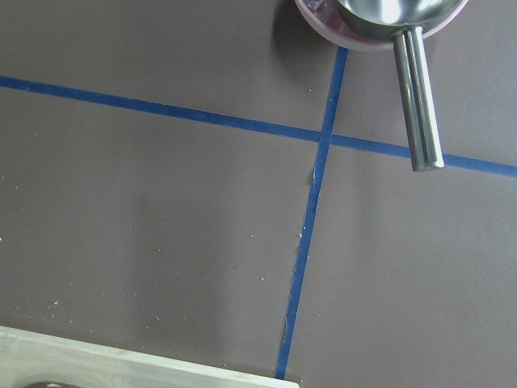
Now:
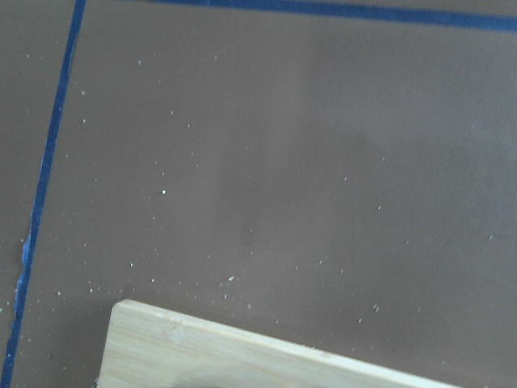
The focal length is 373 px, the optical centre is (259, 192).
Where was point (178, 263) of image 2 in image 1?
[15, 292]
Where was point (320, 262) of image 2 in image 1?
[119, 288]
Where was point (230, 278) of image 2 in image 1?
[56, 302]
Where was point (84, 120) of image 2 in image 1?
out of view
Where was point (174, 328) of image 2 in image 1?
[12, 342]
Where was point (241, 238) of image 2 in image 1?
[63, 273]
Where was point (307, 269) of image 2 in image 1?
[111, 294]
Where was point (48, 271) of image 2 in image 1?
out of view
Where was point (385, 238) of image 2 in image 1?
[163, 270]
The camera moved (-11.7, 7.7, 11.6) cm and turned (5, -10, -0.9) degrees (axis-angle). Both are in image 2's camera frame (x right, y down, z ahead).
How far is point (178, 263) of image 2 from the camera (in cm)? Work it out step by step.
Match in image 1: (15, 292)
Lens distortion: small
Without the rotation = (15, 292) rotated by (-5, 10, 0.9) degrees = (93, 314)
Disparity in x = 93 − 178 = -85 px
Pixels from centre = 93 − 259 = -166 px
Depth = (focal length × move right − pixels from centre × move ahead) / disparity = (373 × (-11.7) − (-166) × 11.6) / (-85) = (-4364.1 − (-1925.6)) / (-85) = -2438.5 / (-85) = 28.7 cm
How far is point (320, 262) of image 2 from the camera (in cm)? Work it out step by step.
Match in image 1: (119, 288)
Lens distortion: small
Without the rotation = (119, 288) rotated by (-5, 10, 0.9) degrees = (185, 316)
Disparity in x = 185 − 320 = -135 px
Pixels from centre = 185 − 259 = -74 px
Depth = (focal length × move right − pixels from centre × move ahead) / disparity = (373 × (-11.7) − (-74) × 11.6) / (-135) = (-4364.1 − (-858.4)) / (-135) = -3505.7 / (-135) = 26.0 cm
